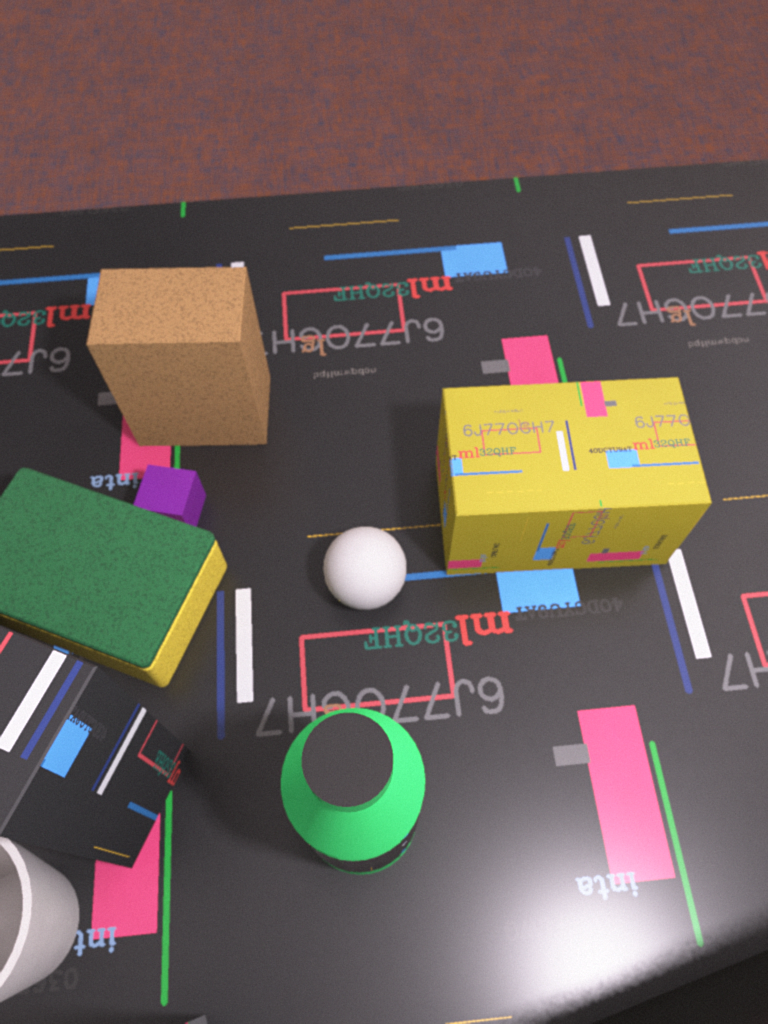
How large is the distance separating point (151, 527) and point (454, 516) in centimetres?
15.4

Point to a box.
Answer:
[566, 475]

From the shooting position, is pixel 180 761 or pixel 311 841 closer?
pixel 311 841

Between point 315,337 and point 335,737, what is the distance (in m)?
0.313

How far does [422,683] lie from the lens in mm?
416

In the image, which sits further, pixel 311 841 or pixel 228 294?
pixel 228 294

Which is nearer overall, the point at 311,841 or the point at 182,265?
the point at 311,841

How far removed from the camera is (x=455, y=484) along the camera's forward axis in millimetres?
386

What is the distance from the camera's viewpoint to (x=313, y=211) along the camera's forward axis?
57.0 centimetres

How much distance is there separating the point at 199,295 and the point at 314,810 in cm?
25.8

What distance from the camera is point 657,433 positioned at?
0.398m

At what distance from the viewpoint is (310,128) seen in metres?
1.552

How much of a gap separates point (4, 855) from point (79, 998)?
2.80 inches

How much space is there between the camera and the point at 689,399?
0.495 metres

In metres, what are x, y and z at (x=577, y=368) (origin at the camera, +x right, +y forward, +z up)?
(0.120, 0.506, 0.089)

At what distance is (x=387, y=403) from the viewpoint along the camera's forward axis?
1.626 feet

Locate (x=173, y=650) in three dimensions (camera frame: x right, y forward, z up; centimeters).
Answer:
(-10.5, 40.8, -6.9)

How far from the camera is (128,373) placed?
0.419m
